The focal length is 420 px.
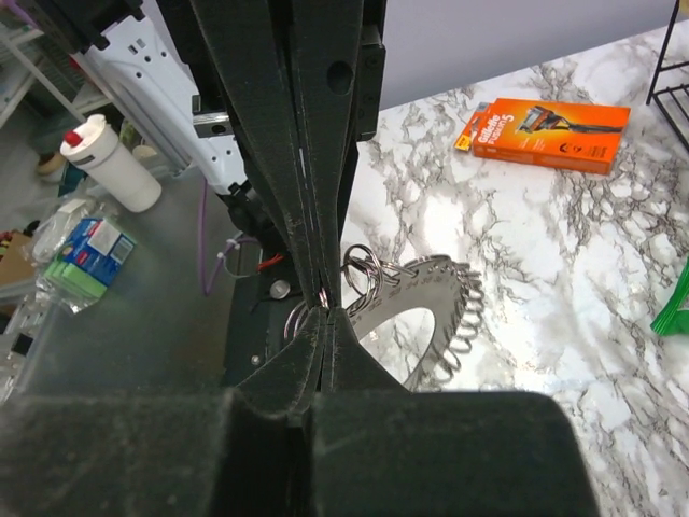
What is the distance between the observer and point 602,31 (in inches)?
26.51

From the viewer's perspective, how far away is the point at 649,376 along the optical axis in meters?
0.389

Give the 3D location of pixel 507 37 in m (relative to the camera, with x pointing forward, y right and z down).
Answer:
(0.681, 0.261, -0.363)

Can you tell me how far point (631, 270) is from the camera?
0.448 metres

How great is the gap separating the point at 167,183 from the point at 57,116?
2.444m

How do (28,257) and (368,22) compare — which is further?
(28,257)

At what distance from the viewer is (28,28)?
206.6cm

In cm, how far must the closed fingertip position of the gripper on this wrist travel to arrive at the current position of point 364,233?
45.6

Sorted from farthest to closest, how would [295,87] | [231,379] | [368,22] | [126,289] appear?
[126,289]
[231,379]
[368,22]
[295,87]

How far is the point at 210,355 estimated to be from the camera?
0.565 meters

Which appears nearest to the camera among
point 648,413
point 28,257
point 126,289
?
point 648,413

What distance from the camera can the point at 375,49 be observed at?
0.152 m

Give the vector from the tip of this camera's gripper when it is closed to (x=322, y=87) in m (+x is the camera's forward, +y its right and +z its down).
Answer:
(-0.023, -0.001, -0.071)

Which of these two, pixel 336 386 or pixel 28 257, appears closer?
pixel 336 386

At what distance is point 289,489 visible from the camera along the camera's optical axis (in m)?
0.061

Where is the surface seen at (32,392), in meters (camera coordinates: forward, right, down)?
(0.636, -0.479, 0.200)

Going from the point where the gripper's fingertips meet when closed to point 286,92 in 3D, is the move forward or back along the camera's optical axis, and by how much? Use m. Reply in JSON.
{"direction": "back", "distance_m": 0.023}

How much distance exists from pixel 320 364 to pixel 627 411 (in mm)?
403

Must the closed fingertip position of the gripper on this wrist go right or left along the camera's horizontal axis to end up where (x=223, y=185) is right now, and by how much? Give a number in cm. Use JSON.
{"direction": "left", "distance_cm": 14.1}

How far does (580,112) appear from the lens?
1.847ft

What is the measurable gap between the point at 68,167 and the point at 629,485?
7.841 feet

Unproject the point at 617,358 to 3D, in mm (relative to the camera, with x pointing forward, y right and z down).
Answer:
(406, 262, 94)

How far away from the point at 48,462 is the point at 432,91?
80.9cm

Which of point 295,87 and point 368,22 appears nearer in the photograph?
point 295,87

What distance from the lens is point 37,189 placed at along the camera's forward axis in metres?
2.531

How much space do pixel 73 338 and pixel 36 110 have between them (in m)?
2.727

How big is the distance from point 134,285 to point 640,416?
2.298 ft
